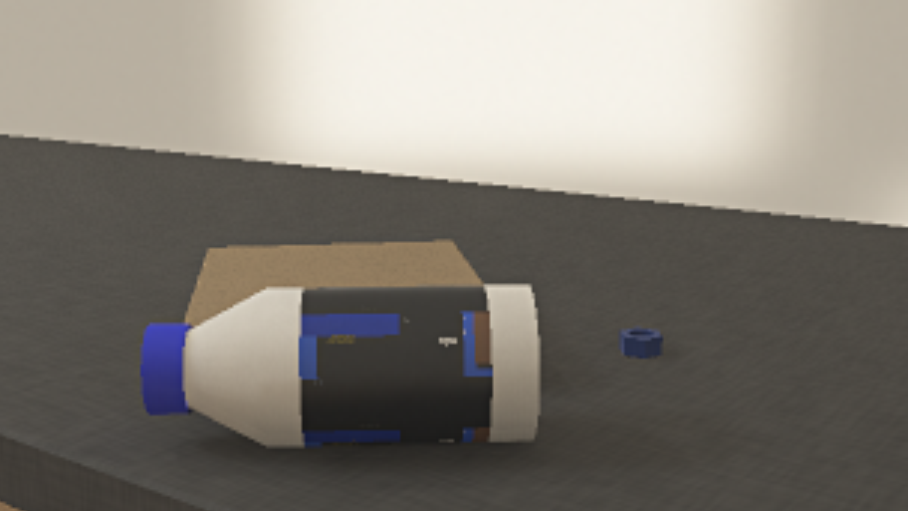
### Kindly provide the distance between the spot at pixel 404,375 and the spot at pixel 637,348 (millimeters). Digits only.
153

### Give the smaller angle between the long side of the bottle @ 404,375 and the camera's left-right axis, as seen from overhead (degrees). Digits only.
4

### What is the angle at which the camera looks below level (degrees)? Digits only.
12

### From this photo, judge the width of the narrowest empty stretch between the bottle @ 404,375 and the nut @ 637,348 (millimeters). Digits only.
84

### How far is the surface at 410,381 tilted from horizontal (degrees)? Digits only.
84

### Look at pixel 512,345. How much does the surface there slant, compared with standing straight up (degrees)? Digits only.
30

